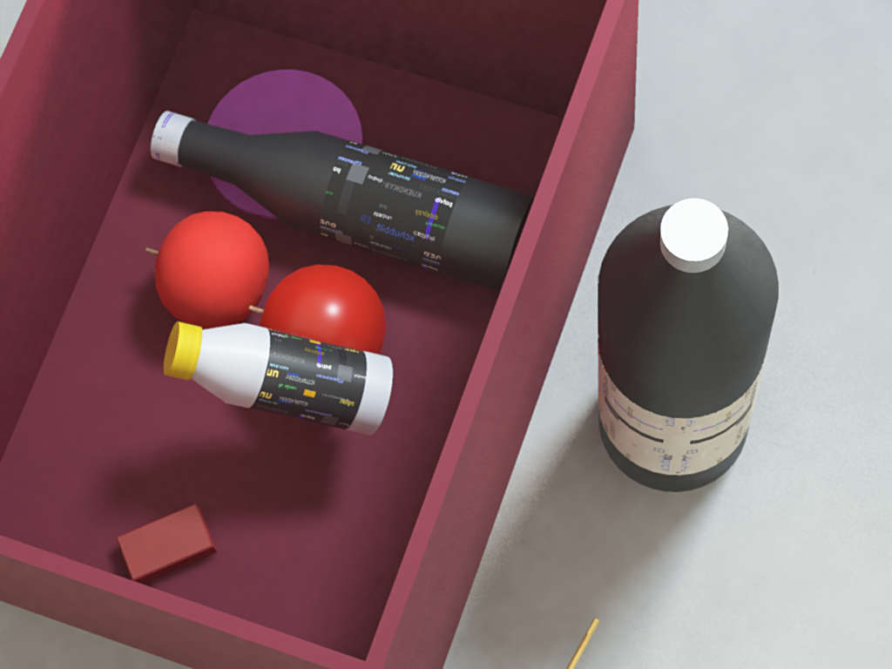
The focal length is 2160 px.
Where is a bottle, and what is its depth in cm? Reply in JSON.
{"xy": [284, 374], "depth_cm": 117.5}
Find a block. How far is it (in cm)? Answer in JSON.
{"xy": [166, 544], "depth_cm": 124.9}
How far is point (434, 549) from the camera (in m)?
1.06
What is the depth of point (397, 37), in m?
1.31
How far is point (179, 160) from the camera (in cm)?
130.1
